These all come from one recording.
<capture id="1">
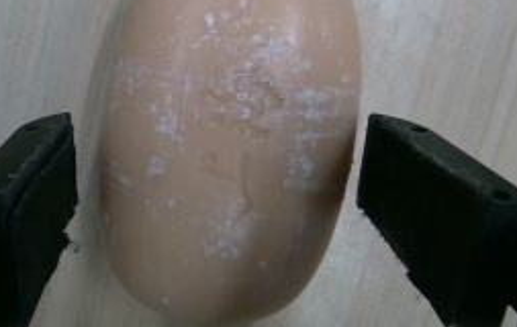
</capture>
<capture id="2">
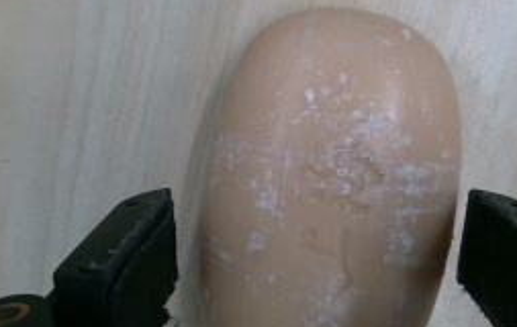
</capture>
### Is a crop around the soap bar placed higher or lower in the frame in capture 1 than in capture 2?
higher

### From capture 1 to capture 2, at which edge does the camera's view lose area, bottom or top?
bottom

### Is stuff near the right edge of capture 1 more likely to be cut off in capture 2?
yes

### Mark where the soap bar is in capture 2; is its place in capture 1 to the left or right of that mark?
left

